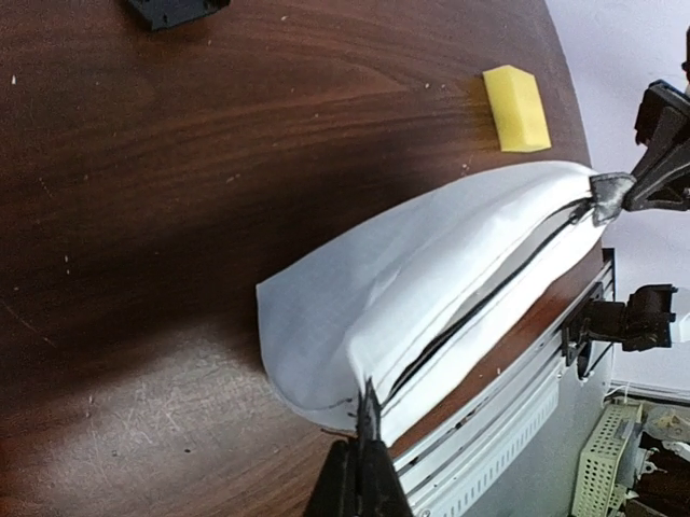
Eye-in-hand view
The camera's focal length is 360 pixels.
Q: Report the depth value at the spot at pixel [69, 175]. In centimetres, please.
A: 12.7 cm.
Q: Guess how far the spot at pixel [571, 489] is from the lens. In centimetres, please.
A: 54.1 cm.
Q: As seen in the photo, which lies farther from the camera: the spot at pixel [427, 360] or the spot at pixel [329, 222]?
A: The spot at pixel [329, 222].
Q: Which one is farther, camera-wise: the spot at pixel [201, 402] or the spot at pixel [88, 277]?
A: The spot at pixel [201, 402].
